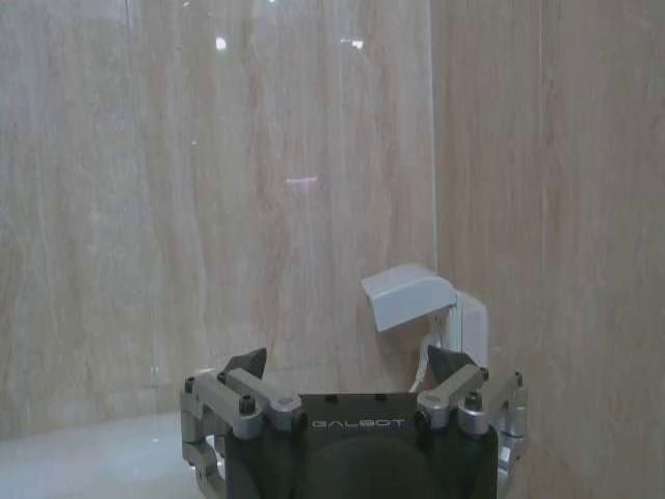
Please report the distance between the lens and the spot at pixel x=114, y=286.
50 centimeters
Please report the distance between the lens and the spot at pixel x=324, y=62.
52 centimeters
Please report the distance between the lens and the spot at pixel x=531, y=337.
34 centimeters
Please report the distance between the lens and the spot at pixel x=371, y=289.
39 centimeters
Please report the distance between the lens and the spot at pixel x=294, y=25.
52 centimeters
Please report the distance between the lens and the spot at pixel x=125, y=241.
50 centimeters
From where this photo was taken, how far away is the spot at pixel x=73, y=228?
49 centimeters
